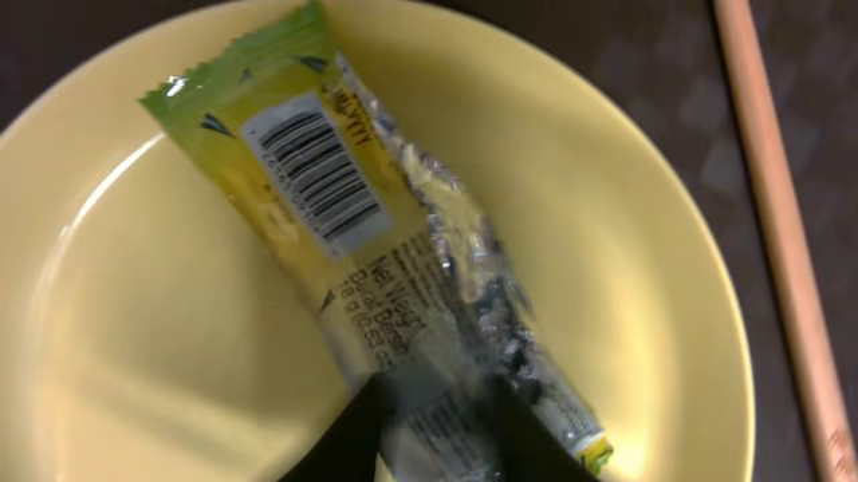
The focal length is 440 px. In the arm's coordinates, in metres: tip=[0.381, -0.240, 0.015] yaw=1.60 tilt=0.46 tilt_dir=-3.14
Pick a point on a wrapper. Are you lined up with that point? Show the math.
Wrapper: at (368, 220)
Going straight down, the gripper lands at: (427, 395)
Error right in the image ≈ -0.011 m
Error up in the image ≈ 0.037 m
Image right, in the arm's axes = (cos(yaw), sin(yaw)) = (cos(1.60), sin(1.60)) = (-0.029, 1.000)
Image up, in the arm's axes = (-sin(yaw), cos(yaw)) = (-1.000, -0.029)
Move = error right * image right + error up * image up = -0.011 * (-0.029, 1.000) + 0.037 * (-1.000, -0.029) = (-0.037, -0.012) m
New position = tip + move = (0.381, -0.240) + (-0.037, -0.012) = (0.344, -0.252) m
Distance to move = sqrt((-0.037)^2 + (-0.012)^2) = 0.039 m
Lined up (within 0.02 m)? 0.039 >= 0.02, so no
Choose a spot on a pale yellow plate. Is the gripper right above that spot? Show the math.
Pale yellow plate: at (170, 380)
Going straight down, the gripper lands at: (427, 395)
Error right in the image ≈ -0.065 m
Error up in the image ≈ -0.003 m
Image right, in the arm's axes = (cos(yaw), sin(yaw)) = (cos(1.60), sin(1.60)) = (-0.029, 1.000)
Image up, in the arm's axes = (-sin(yaw), cos(yaw)) = (-1.000, -0.029)
Move = error right * image right + error up * image up = -0.065 * (-0.029, 1.000) + (-0.003) * (-1.000, -0.029) = (0.005, -0.065) m
New position = tip + move = (0.381, -0.240) + (0.005, -0.065) = (0.386, -0.305) m
Distance to move = sqrt(0.005^2 + (-0.065)^2) = 0.065 m
Lined up (within 0.02 m)? 0.065 >= 0.02, so no
